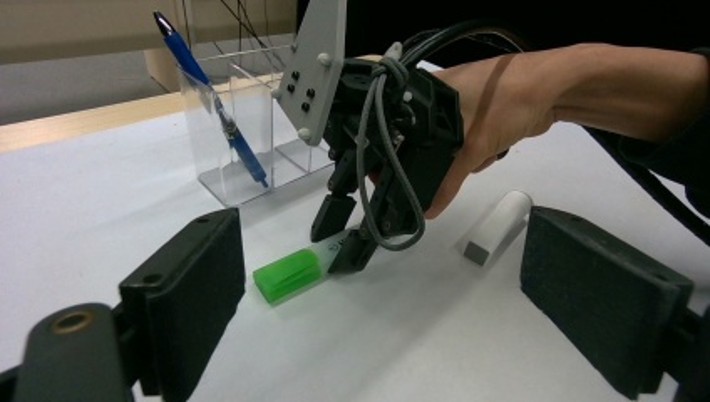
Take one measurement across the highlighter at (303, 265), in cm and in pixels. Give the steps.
True size ~ 2.6 cm
Endpoints: (296, 251), (313, 286)
Apparent size = sqrt((313 - 296)**2 + (286 - 251)**2) = 39 px
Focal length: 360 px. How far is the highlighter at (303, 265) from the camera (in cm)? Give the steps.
Distance from the camera = focal length * true size / apparent size = 360 * 2.6 / 39 = 24.0 cm
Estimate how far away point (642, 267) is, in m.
0.065
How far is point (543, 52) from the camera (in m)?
0.207
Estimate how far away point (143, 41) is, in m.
1.431
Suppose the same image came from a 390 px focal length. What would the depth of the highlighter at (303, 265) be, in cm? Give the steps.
Distance from the camera = focal length * true size / apparent size = 390 * 2.6 / 39 = 26.0 cm
